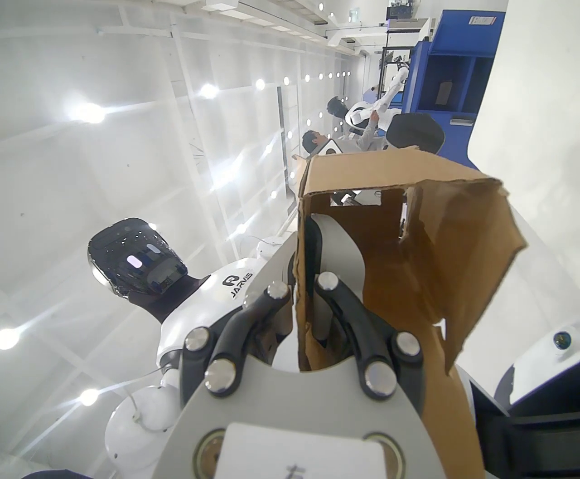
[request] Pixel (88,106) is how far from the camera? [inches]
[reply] approximately 108.4 inches
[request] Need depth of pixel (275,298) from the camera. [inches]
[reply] approximately 3.4 inches
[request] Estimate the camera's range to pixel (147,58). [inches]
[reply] approximately 126.5 inches
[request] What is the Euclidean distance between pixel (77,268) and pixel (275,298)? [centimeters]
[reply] approximately 421.3 centimeters
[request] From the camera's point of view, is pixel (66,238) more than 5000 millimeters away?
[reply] no
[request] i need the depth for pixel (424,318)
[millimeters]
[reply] approximately 166 millimeters
